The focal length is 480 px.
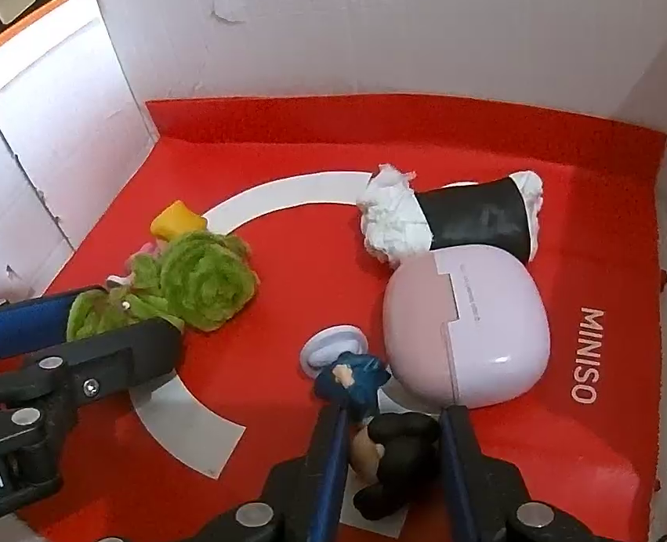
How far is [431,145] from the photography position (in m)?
0.200

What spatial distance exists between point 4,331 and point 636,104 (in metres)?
0.243

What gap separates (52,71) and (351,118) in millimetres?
148

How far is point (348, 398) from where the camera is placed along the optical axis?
124 mm

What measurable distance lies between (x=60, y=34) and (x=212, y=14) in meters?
0.077

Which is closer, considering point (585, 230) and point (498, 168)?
point (585, 230)

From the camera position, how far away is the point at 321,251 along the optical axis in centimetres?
18.2

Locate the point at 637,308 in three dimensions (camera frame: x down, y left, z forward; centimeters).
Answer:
(1.1, -9.7, 13.4)

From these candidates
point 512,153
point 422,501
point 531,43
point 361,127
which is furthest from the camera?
point 361,127

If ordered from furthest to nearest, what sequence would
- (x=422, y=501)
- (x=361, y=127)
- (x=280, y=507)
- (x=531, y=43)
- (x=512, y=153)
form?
(x=361, y=127)
(x=512, y=153)
(x=531, y=43)
(x=422, y=501)
(x=280, y=507)

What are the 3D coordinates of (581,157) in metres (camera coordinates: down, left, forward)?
(-0.047, -0.098, 0.171)

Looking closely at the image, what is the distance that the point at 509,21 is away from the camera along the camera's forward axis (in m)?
0.149

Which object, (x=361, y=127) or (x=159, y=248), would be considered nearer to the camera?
(x=159, y=248)

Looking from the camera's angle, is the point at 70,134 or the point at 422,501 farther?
the point at 70,134

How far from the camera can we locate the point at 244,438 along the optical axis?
0.137 m

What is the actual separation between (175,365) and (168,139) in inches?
5.89

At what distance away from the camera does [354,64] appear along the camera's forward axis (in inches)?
7.45

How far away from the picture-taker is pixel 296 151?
22.5 cm

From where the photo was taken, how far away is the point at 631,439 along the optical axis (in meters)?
0.108

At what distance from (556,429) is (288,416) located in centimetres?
7.7

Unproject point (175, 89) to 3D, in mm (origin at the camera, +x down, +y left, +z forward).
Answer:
(-94, 84, 232)

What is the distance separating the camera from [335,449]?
96mm

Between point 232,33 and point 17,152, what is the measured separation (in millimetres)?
111
